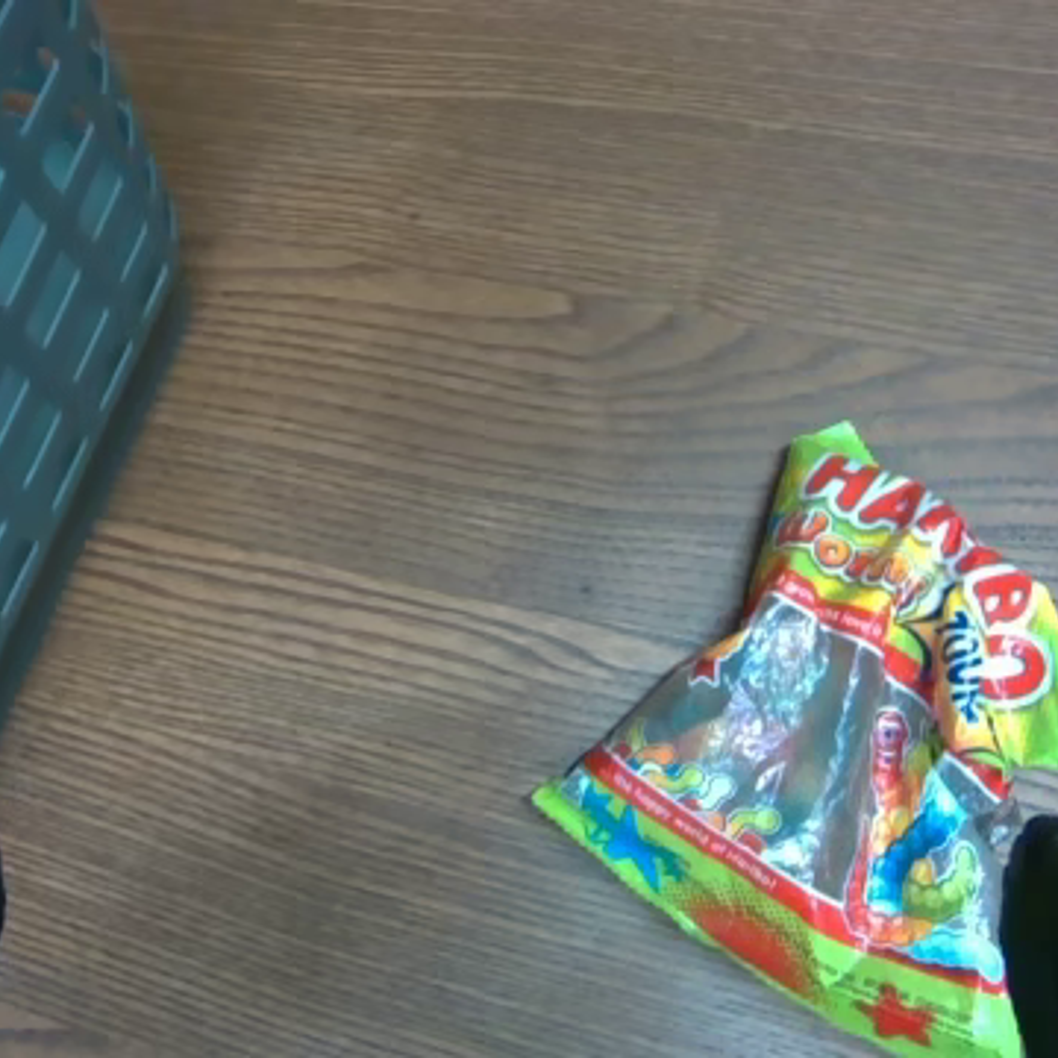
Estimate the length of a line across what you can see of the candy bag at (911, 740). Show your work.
Physical span ≈ 13.4 cm
Edges: (747, 963), (1030, 580)
Span in pixels = √((1030 - 747)² + (963 - 580)²) = 476 px
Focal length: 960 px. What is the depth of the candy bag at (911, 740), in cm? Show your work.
Distance = focal length × physical span / span in pixels = 960 × 13.4 / 476 = 27.0 cm
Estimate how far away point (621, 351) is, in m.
0.353
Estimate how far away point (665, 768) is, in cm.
27.8
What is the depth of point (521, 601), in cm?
32.8
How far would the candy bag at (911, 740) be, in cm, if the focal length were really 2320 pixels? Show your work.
Distance = focal length × physical span / span in pixels = 2320 × 13.4 / 476 = 65.3 cm
